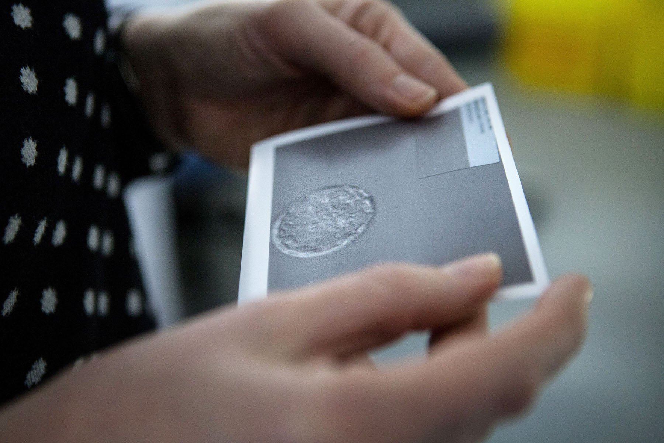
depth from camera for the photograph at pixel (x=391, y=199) 10.2 inches
